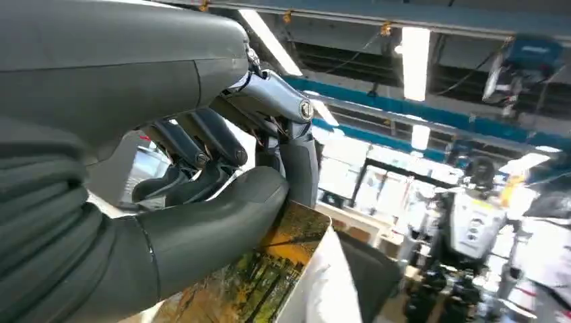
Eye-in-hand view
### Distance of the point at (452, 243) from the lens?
1.8 meters

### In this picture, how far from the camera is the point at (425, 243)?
2.0 meters

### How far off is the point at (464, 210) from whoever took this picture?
1.8 meters

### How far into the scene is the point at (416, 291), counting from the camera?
2.0 meters

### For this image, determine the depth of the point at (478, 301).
1.8 meters

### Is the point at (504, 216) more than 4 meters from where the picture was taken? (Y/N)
N

